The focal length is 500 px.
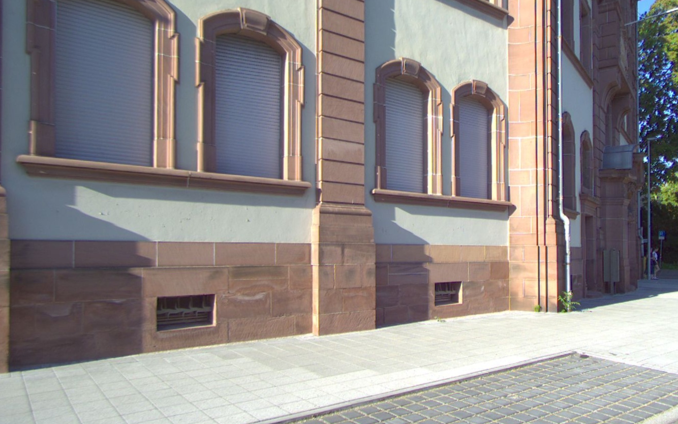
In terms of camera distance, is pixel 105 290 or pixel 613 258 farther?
pixel 613 258

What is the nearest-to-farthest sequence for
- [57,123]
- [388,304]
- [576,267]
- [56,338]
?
1. [56,338]
2. [57,123]
3. [388,304]
4. [576,267]

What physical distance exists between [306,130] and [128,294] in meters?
3.70

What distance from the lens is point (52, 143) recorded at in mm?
6693

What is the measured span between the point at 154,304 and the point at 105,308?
1.95 ft

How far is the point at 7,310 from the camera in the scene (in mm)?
6110

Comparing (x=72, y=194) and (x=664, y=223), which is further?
(x=664, y=223)

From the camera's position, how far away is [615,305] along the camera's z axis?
1185 centimetres

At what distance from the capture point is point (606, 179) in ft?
54.4

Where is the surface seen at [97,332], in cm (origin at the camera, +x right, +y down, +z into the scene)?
(-309, 151, 675)

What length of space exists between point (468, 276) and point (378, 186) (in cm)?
293

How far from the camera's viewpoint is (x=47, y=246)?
6561mm

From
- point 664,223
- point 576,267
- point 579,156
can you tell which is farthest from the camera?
point 664,223

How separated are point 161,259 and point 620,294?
45.2 feet

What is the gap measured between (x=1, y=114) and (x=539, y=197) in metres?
9.93

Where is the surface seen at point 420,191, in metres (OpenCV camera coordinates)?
(1.61, -0.38, 9.84)

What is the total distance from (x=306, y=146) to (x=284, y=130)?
0.42 m

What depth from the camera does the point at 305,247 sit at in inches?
335

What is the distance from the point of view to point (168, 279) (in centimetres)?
727

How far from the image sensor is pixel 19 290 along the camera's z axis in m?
6.36

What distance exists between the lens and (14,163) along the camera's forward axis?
6.50 meters

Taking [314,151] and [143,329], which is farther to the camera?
[314,151]

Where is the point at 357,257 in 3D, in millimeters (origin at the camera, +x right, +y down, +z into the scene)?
(332, 767, 8788)
